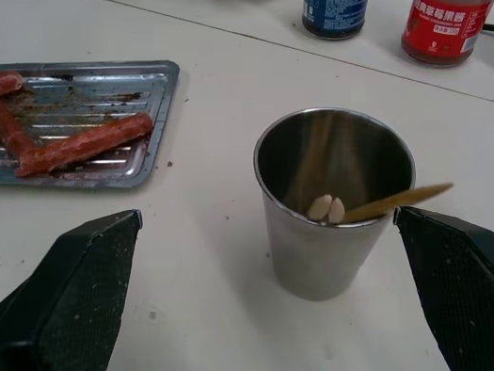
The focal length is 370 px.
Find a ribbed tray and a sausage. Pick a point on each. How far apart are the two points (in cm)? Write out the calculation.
Ribbed tray: pixel (65, 100), depth ≈ 30.8 cm
Sausage: pixel (92, 142), depth ≈ 25.3 cm
Offset in the image plane ≈ 6.3 cm
Depth offset = 30.8 − 25.3 = 5.5 cm
Distance = √(offset in the image plane² + depth offset²) = √(6.3² + 5.5²) = 8.4 cm
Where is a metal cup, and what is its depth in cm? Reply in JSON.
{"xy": [339, 153], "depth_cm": 18.0}
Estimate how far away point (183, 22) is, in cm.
39.1
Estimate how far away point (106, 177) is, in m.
0.249
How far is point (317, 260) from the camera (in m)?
0.164
